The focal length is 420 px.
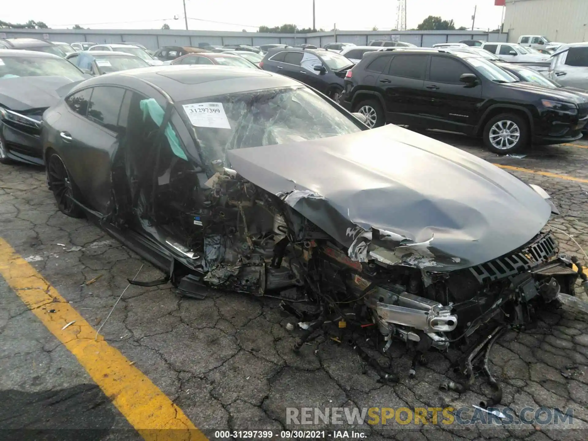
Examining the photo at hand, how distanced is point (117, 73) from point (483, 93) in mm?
6183

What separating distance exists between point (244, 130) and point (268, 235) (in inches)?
36.6

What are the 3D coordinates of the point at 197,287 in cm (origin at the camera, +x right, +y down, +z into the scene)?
(-72, 51, 316)

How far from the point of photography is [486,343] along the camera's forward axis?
258 cm

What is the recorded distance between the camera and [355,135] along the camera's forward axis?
11.6 feet

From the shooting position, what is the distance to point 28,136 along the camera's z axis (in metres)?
5.73

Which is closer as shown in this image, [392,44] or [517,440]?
[517,440]

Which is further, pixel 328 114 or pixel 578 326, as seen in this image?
pixel 328 114

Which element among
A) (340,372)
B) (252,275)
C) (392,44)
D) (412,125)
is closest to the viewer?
(340,372)

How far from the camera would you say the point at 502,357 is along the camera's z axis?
2561 millimetres

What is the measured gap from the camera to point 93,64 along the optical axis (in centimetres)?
986

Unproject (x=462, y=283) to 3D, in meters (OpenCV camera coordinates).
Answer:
(0.98, 0.36, 2.44)

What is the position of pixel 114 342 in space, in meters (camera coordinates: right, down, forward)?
(-1.17, 0.80, 2.73)

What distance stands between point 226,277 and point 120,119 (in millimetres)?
1711

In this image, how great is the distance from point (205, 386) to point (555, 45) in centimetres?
2880

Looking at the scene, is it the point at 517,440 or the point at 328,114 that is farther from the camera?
the point at 328,114

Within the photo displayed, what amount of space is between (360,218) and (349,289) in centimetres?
54

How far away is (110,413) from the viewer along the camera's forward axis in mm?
2203

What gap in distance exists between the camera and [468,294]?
8.02ft

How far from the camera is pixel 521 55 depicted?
18.6 metres

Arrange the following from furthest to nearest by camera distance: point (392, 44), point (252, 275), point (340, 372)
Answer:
point (392, 44)
point (252, 275)
point (340, 372)

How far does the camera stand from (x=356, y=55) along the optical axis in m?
16.0

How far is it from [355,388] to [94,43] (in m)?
35.3
